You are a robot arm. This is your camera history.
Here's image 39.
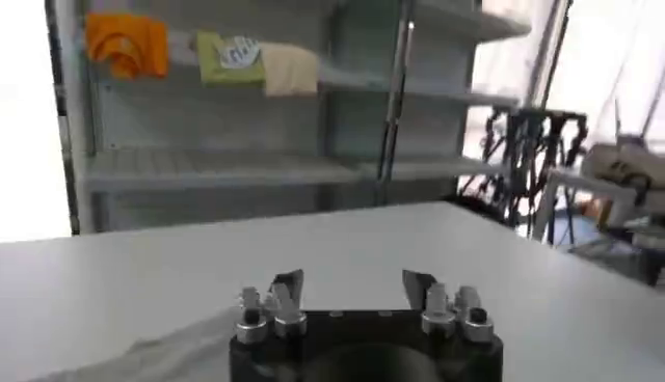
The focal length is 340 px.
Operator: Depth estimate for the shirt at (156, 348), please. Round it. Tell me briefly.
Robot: Maybe 1 ft.
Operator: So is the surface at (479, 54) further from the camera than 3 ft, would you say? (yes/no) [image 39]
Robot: Yes.
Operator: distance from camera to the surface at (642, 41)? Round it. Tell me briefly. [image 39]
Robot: Roughly 11 ft.
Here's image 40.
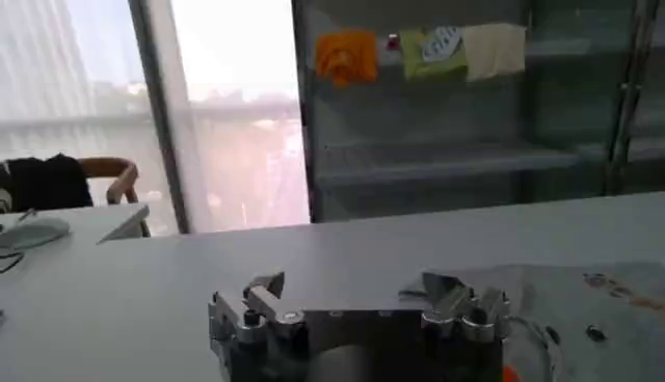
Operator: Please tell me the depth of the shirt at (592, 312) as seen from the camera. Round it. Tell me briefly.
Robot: Around 1 ft.
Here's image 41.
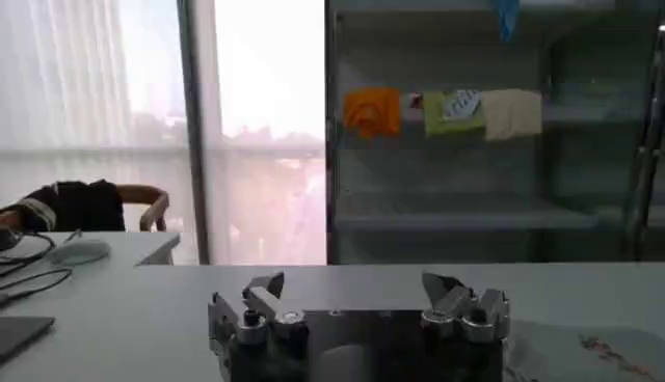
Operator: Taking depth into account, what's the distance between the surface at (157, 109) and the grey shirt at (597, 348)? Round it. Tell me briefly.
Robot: 6 ft or so.
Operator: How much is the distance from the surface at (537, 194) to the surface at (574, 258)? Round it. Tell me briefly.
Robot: approx 1 ft
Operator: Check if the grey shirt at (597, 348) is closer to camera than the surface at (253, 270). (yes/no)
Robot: Yes.
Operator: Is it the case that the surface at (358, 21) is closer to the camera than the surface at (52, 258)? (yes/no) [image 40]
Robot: No.
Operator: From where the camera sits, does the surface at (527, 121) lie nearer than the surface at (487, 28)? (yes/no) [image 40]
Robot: No.
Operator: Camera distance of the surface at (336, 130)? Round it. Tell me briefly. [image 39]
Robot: I'd say 5 ft.
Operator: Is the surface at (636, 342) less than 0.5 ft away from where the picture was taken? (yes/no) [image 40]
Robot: No.
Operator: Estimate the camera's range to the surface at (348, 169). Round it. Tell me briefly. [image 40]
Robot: Maybe 4 ft.
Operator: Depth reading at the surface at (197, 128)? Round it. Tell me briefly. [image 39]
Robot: 5 ft or so.
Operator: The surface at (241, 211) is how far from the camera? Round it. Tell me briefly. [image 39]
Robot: Looks like 5 ft.
